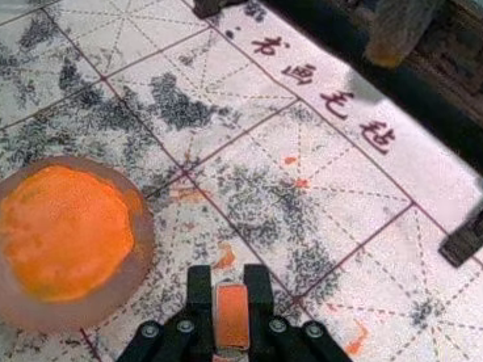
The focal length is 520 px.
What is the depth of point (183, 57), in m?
0.39
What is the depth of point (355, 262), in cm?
28.6
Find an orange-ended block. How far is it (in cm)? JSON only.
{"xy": [230, 295], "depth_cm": 15.2}
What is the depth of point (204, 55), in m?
0.39
